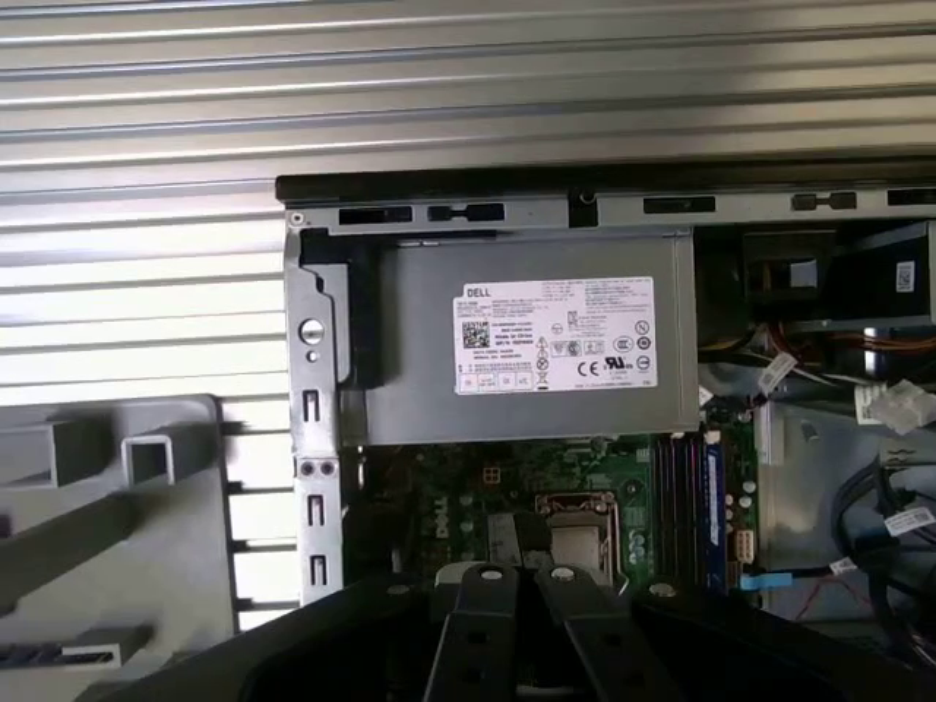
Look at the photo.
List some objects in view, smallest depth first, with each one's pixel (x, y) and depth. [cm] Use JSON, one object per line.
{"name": "green motherboard", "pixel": [616, 509], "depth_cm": 36.6}
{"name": "black cable", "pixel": [707, 357], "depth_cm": 36.8}

